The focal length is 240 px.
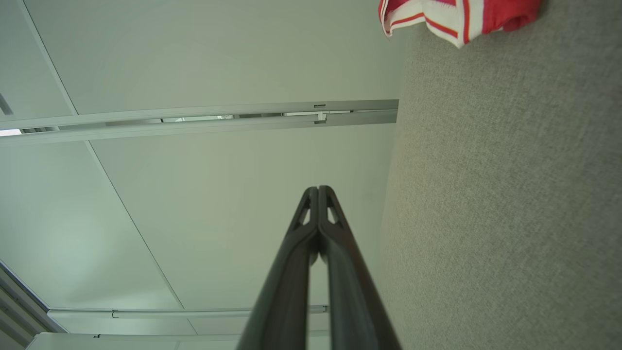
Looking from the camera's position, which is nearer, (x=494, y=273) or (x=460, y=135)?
(x=494, y=273)

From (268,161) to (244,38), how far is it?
28.0cm

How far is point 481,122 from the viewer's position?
154 millimetres

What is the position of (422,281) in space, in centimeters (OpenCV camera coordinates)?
(11.7, 11.2, 25.1)

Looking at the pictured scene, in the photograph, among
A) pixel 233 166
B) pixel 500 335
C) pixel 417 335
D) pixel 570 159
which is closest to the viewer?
pixel 570 159

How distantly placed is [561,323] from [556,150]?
0.086m

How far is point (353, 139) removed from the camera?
630 millimetres

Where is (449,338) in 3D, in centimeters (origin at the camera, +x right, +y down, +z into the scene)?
(12.4, 14.6, 20.9)

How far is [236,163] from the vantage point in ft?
2.026

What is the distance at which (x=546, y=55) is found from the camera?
0.110 meters

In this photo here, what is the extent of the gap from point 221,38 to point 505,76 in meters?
0.506

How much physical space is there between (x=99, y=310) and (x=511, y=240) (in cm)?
132.5

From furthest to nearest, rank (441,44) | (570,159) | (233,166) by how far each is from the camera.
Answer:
(233,166) → (441,44) → (570,159)

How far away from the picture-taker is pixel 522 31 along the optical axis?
0.121 m

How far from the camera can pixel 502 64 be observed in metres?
0.135

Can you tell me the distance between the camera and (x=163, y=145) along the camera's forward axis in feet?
1.946

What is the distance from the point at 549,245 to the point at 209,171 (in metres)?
0.644

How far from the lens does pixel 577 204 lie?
0.104 metres

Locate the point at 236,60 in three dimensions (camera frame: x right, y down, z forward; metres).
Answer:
(-0.157, -0.242, 0.503)

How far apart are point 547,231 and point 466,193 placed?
0.192ft

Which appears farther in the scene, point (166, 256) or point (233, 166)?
point (166, 256)

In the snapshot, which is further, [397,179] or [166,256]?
[166,256]

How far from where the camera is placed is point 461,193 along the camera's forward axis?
17.9cm
